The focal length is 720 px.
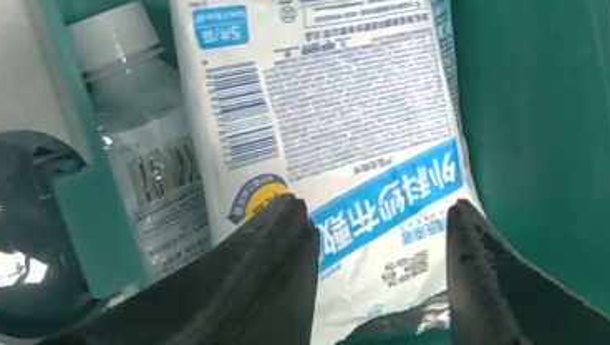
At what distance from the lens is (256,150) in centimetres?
20.6

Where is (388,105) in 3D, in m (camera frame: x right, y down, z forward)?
(0.027, -0.022, 0.229)

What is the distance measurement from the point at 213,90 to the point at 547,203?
14.0cm

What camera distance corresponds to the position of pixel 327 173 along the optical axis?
219 millimetres

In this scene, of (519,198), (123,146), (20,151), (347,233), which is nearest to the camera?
(20,151)

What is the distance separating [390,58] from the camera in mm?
227

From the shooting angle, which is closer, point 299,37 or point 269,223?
point 269,223

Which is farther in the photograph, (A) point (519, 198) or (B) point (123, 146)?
(A) point (519, 198)

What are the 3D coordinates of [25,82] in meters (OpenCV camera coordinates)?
(-0.098, -0.032, 0.267)

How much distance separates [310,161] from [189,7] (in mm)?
56

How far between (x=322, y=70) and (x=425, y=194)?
54 mm

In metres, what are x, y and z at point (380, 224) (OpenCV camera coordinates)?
(0.024, 0.016, 0.226)

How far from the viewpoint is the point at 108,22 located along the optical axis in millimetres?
237

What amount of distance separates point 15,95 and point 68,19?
33 millimetres

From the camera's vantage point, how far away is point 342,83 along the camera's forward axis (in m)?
0.220

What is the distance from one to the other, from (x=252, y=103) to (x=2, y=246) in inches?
2.85

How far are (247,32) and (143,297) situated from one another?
121mm

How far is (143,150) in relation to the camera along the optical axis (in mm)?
202

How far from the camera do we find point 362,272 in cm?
22.4

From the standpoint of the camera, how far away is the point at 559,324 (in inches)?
3.15

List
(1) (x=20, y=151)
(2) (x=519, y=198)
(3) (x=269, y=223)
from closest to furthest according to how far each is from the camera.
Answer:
(3) (x=269, y=223)
(1) (x=20, y=151)
(2) (x=519, y=198)

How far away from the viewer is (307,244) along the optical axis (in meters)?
0.124

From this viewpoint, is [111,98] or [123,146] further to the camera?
[111,98]
